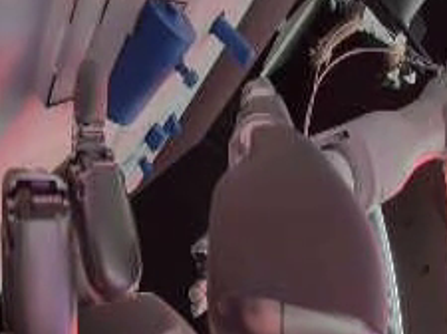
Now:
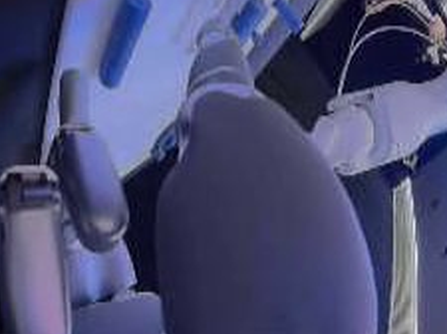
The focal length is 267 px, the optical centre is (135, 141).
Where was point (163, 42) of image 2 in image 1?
out of view
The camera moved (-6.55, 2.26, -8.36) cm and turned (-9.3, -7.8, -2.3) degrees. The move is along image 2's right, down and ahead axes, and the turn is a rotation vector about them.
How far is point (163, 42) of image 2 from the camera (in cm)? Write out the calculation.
In image 1: out of view, so can't triangulate
Depth ≈ 19.4 cm
